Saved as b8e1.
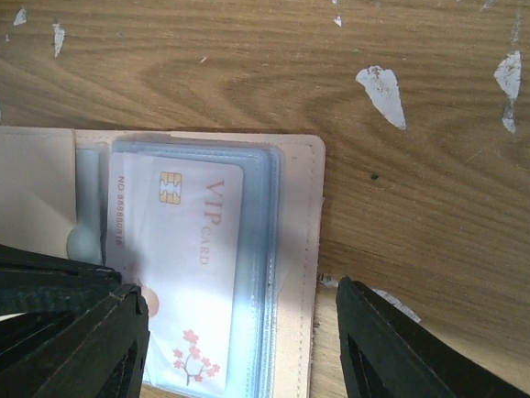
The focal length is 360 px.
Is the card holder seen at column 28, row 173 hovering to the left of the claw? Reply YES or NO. YES
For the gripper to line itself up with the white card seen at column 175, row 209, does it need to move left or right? left
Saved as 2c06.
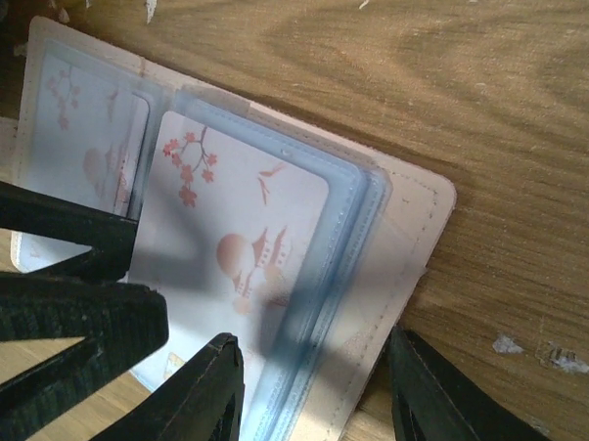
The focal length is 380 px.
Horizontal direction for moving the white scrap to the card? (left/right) left
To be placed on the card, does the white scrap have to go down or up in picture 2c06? up
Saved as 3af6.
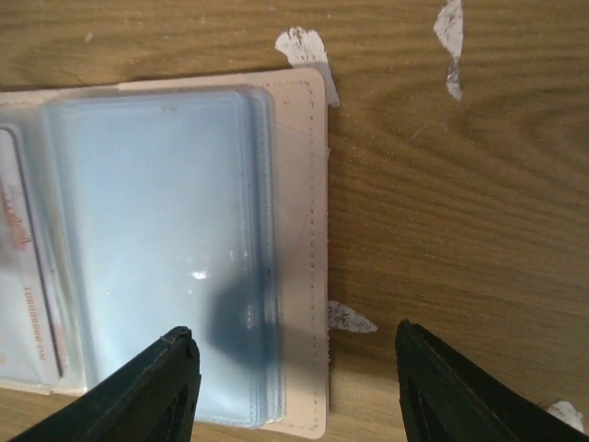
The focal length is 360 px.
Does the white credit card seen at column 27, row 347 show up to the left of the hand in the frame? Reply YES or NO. YES
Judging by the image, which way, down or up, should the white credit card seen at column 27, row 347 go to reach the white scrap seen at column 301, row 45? up
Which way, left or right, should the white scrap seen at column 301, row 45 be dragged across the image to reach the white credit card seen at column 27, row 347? left
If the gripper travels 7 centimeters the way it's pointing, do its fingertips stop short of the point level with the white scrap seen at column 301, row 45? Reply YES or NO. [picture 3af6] NO
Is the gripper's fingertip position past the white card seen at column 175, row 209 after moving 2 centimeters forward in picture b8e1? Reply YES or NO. NO
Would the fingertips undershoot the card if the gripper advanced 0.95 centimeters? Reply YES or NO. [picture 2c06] YES
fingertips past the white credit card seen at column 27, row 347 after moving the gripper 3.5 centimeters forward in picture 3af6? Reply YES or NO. YES
